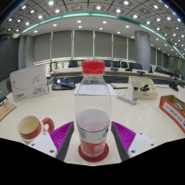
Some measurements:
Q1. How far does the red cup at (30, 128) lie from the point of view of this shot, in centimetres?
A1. 14.3 centimetres.

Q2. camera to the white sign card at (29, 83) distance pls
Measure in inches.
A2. 17.7 inches.

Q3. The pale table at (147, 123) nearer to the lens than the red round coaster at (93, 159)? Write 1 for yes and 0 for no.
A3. 0

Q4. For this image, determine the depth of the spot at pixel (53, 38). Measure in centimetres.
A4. 389.6 centimetres.

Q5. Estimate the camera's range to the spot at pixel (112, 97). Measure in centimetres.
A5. 52.9 centimetres.

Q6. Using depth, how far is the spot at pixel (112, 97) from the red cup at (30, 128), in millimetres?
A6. 482 millimetres.

